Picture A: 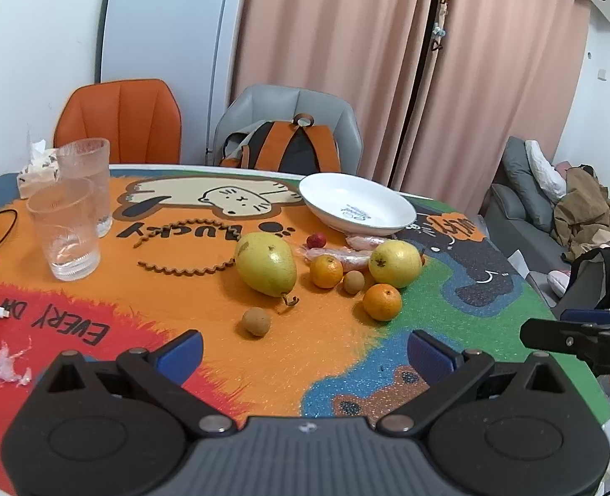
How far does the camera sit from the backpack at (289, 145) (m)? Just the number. 0.89
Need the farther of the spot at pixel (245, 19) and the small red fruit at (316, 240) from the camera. spot at pixel (245, 19)
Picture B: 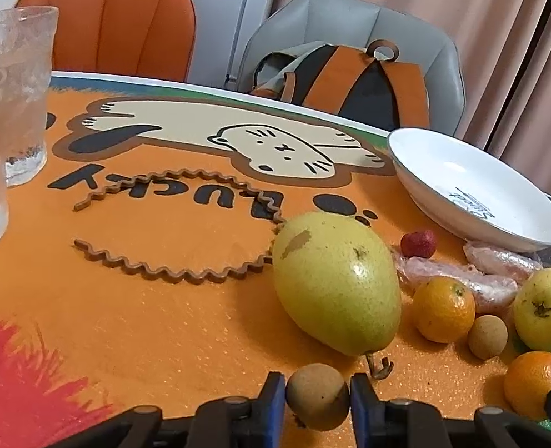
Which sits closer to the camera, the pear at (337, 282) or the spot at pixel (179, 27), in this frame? pear at (337, 282)
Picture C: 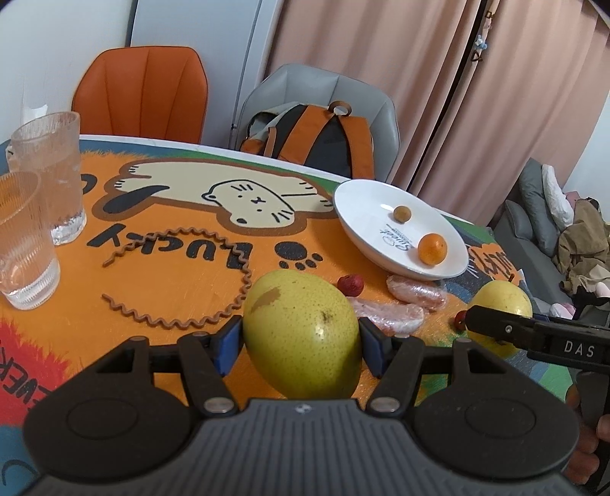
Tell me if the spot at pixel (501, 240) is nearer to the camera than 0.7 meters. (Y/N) N.
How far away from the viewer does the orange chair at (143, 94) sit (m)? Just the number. 0.75
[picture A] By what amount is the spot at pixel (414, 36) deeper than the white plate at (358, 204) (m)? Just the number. 0.76
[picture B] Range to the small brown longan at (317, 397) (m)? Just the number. 0.13
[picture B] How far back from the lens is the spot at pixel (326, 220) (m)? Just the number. 0.21
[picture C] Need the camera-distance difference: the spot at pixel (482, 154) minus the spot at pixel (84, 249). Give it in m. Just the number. 1.24
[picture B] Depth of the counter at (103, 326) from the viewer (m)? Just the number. 0.19
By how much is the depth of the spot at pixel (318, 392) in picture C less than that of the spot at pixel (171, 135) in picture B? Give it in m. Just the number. 0.27
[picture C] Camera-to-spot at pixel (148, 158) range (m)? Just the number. 0.39
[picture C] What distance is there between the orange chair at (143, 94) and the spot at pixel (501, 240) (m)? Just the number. 2.25
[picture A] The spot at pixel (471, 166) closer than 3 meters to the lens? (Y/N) Y.
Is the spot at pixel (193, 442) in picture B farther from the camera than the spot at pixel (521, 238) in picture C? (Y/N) N.
